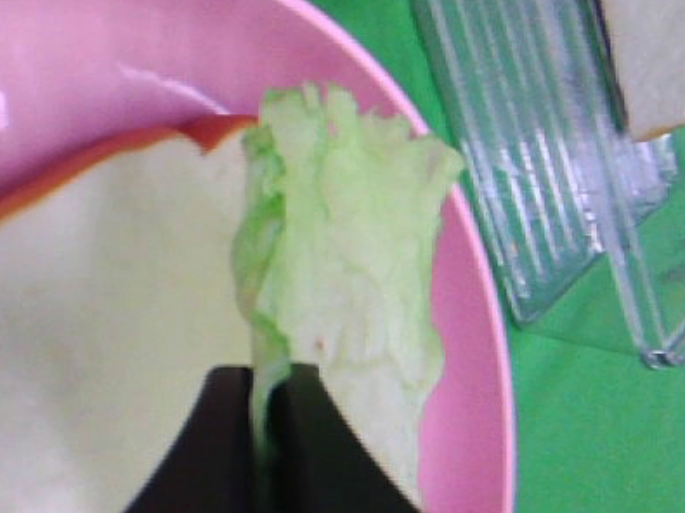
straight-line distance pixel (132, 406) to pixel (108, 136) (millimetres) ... 58
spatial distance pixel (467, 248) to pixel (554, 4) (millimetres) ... 67
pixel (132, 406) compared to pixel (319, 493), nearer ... pixel (319, 493)
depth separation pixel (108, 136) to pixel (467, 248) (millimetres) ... 47
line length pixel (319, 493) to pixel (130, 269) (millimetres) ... 75
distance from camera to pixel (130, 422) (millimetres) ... 149
